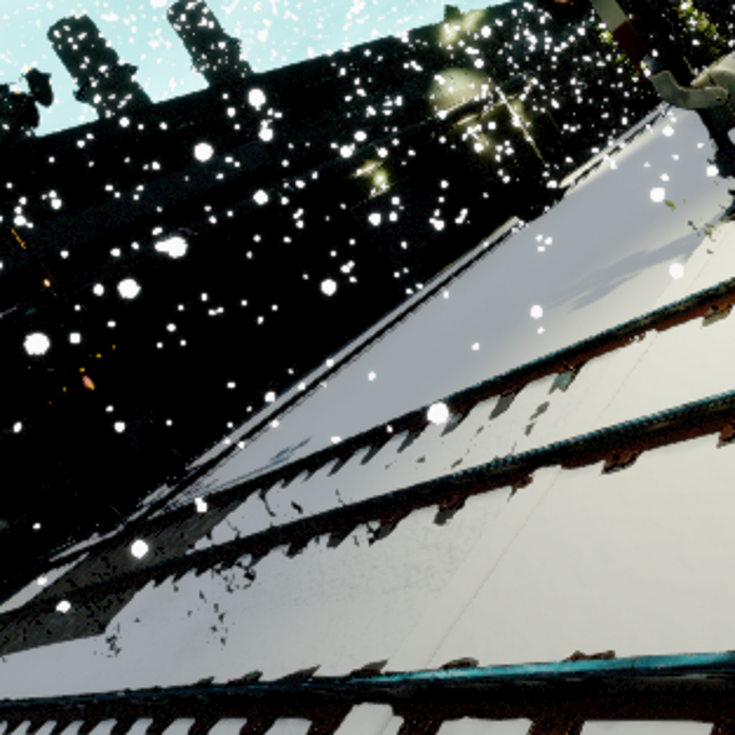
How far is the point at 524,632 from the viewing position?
3755 millimetres

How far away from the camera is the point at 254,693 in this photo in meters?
4.96

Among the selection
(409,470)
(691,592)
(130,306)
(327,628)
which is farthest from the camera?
(130,306)

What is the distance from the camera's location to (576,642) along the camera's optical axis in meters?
3.42

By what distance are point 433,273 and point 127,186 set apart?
1349cm

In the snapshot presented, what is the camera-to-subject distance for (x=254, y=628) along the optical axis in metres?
6.94

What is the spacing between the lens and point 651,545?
366 centimetres

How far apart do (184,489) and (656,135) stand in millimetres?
25951

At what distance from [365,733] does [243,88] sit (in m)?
29.6

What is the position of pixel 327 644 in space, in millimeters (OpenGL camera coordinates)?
(-229, -1859, -5401)

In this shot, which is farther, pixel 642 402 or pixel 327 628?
pixel 327 628

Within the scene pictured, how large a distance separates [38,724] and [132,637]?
153cm

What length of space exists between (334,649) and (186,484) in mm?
15782

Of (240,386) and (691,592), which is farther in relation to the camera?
(240,386)

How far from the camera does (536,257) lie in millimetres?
19360

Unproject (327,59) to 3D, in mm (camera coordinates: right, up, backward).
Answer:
(-1690, 13861, -33280)

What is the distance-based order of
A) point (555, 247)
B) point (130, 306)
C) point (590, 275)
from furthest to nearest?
point (130, 306) → point (555, 247) → point (590, 275)

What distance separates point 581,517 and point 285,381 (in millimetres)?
23580

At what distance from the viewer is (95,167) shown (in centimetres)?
2589

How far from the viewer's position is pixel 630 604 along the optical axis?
3.37m

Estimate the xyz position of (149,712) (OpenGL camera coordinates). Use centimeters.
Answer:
(-162, -263, -642)

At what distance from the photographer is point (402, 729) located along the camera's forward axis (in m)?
3.70

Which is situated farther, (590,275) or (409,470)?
(590,275)
